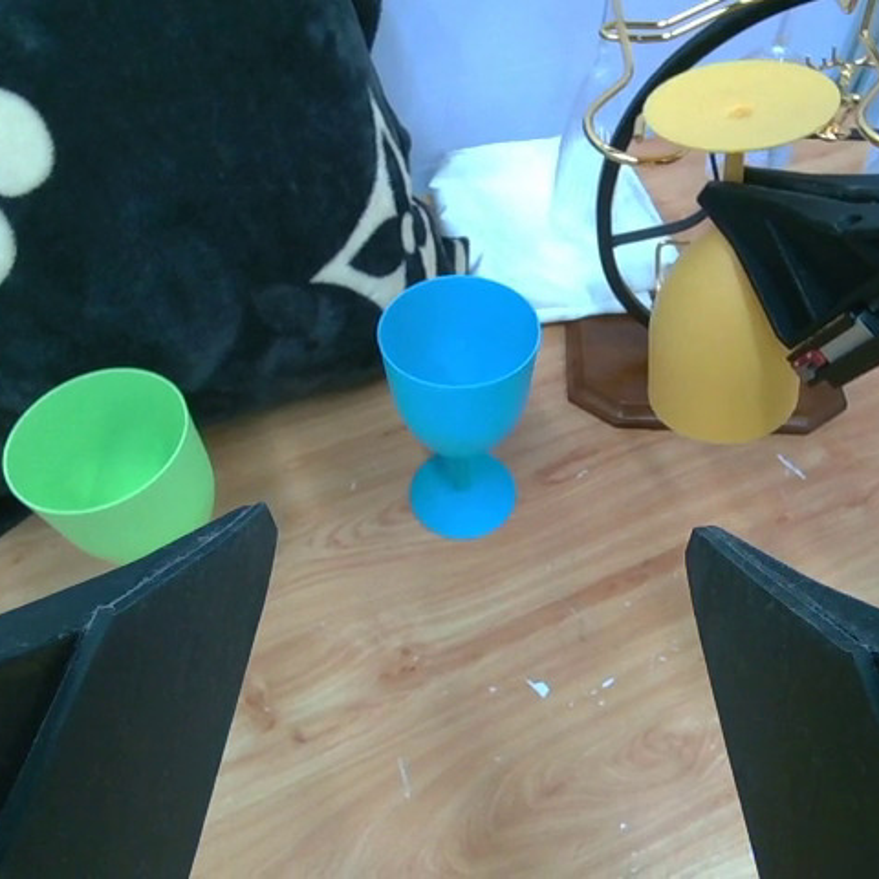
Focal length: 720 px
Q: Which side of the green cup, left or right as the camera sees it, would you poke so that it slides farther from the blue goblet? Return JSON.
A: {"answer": "right"}
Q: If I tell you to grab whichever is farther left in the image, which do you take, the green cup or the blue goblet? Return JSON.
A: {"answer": "the green cup"}
